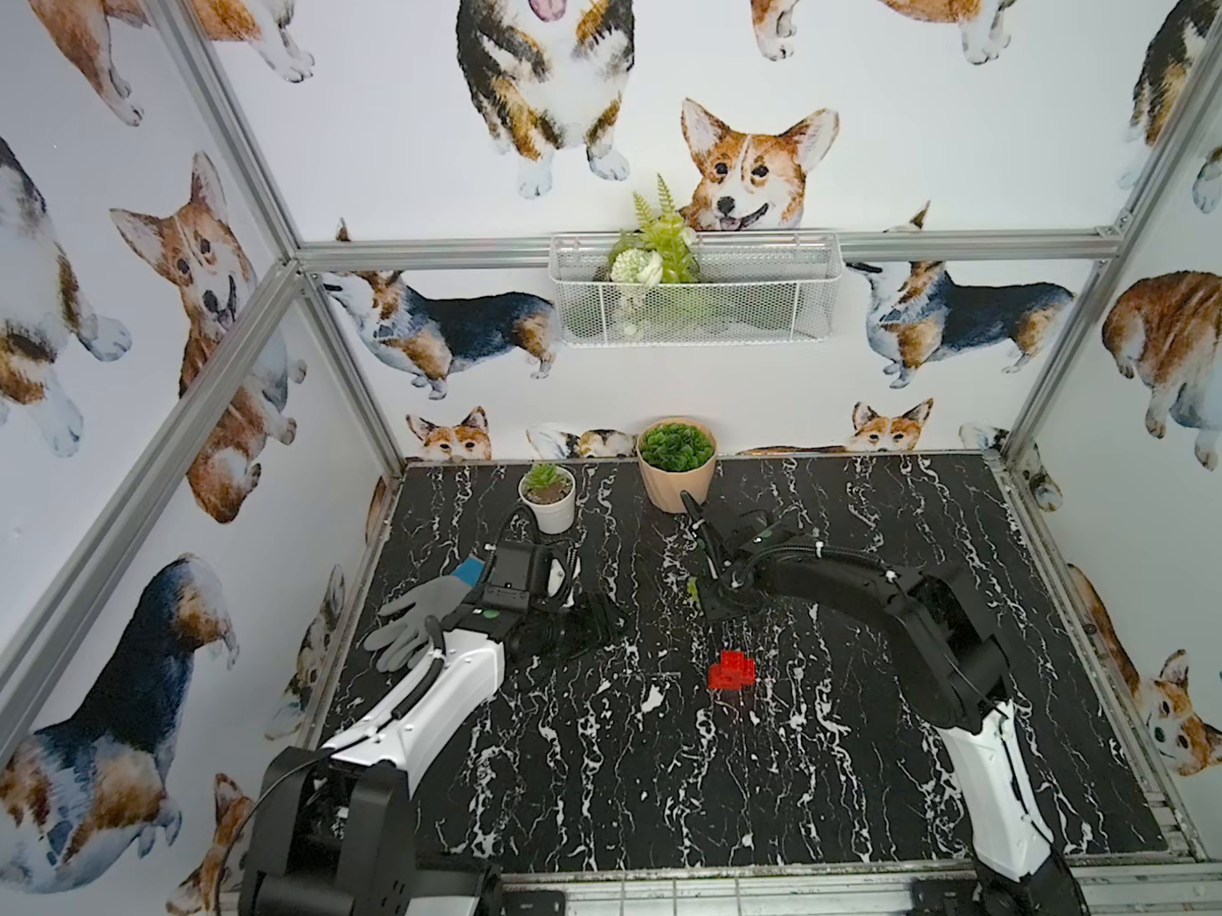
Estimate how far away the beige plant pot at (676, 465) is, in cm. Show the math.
Edges: (636, 465), (715, 465)
True size ≈ 13.1 cm
Size in pixels = 715 - 636 = 79 px
Focal length ≈ 650 px
Depth = focal length · true size / size in pixels = 650 · 13.1 / 79 = 107.8 cm
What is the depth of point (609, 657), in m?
0.979
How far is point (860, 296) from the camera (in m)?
1.022
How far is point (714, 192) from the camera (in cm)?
91.6
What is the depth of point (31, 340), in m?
0.559
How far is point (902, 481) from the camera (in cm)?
121.5
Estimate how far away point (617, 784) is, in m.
0.860
